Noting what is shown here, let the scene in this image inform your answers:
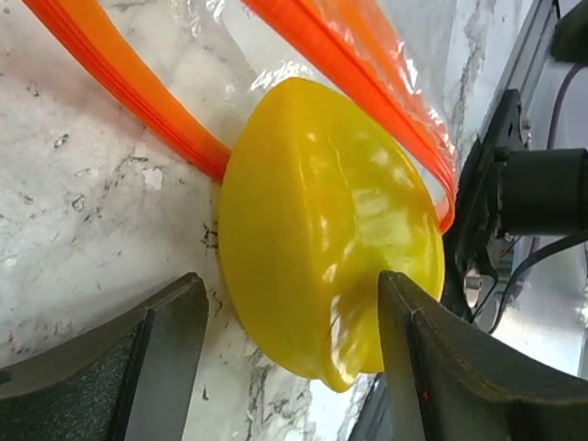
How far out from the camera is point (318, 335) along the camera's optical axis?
0.14 metres

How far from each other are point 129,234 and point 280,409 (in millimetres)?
91

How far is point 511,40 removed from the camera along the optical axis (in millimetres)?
436

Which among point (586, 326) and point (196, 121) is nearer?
point (196, 121)

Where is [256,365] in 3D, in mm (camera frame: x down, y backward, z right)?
(49, -177, -13)

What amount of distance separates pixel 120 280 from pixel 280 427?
0.294 feet

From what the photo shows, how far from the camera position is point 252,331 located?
15.8cm

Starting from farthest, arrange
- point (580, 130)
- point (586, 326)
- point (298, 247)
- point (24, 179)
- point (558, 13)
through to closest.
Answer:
1. point (586, 326)
2. point (580, 130)
3. point (558, 13)
4. point (298, 247)
5. point (24, 179)

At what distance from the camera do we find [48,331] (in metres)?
0.12

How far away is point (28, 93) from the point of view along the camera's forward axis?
0.11m

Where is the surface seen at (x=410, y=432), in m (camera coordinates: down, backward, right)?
(0.042, -0.103, 0.023)

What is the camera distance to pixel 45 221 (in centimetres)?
11.8

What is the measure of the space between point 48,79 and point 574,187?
0.32m

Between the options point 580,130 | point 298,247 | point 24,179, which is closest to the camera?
point 24,179

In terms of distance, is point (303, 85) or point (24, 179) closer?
point (24, 179)

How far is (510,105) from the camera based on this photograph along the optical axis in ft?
1.33

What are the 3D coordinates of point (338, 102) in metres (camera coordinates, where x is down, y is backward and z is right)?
(-0.033, -0.147, 0.013)

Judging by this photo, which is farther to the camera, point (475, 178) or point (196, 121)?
point (475, 178)

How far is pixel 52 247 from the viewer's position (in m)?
0.12

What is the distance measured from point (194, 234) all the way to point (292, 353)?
0.146 feet

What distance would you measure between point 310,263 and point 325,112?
4.2 centimetres

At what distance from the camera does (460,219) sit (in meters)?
0.33

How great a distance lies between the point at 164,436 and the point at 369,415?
0.510 ft
